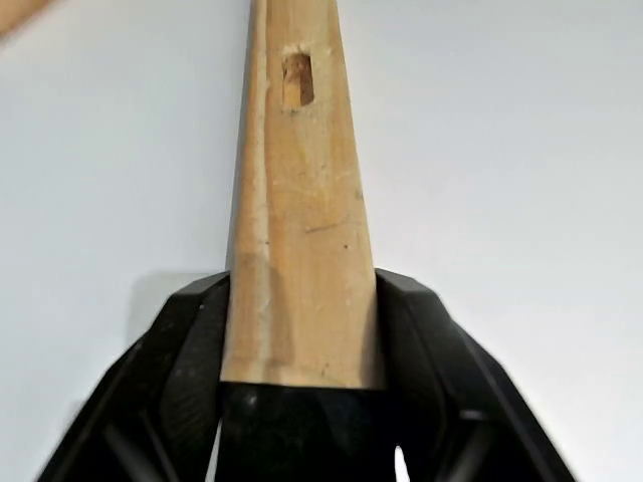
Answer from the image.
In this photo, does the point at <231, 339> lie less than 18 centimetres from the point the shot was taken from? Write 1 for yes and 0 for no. 1
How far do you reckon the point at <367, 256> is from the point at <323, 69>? 8 centimetres
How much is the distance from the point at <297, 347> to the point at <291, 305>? 1 centimetre
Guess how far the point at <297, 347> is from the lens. 8 centimetres
